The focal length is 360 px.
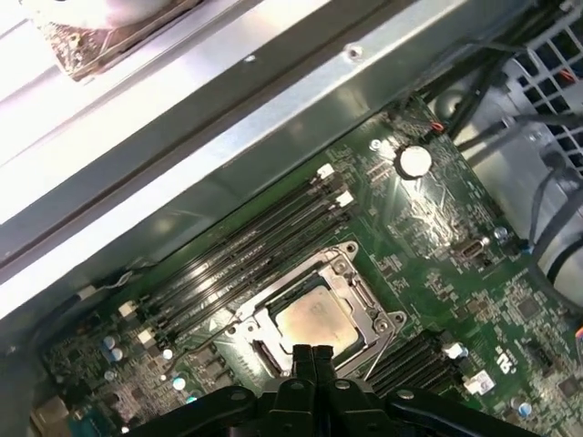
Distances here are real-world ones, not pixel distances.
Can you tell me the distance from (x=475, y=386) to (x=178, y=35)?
30.9 centimetres

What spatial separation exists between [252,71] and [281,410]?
8.9 cm

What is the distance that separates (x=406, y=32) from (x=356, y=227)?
15.6 centimetres

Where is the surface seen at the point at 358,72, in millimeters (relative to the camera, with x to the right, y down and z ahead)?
(17, -37, 89)

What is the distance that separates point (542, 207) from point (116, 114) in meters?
0.31

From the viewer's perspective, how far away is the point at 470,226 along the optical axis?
0.24 m

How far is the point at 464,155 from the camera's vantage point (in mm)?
252

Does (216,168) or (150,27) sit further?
(150,27)

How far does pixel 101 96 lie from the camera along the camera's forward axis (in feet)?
0.87

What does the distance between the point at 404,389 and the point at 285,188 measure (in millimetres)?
149

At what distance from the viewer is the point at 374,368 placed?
0.23 m

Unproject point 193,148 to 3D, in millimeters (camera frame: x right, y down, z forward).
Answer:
(-23, -18, 88)

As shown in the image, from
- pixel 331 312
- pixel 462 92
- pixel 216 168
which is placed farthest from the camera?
pixel 462 92

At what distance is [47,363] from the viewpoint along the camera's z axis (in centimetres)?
23.2

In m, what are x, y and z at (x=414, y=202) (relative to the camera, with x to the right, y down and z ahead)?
(0.082, -0.013, 0.237)

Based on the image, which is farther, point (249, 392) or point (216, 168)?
point (249, 392)

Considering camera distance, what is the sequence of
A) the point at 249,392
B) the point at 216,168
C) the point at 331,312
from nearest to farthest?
the point at 216,168 → the point at 249,392 → the point at 331,312

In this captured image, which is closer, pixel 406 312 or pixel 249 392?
pixel 249 392

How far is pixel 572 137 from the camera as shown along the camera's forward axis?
0.23 m

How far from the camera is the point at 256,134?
0.09 meters

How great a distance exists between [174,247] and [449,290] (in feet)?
0.59

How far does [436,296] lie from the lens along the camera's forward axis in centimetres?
23.6

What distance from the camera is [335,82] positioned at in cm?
8.9
